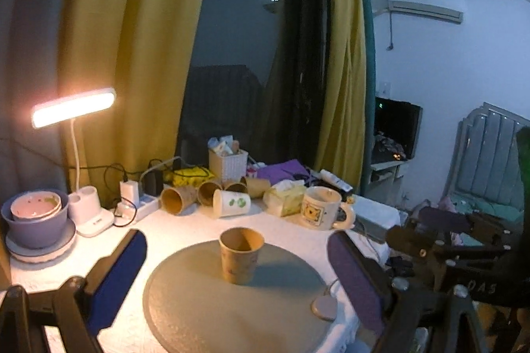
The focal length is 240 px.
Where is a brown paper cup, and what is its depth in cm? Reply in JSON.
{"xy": [239, 255], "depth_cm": 35.0}
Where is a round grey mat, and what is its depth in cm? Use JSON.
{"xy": [197, 323], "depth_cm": 29.3}
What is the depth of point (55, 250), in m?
0.34
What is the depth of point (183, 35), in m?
0.53
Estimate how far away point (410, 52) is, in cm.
161.5
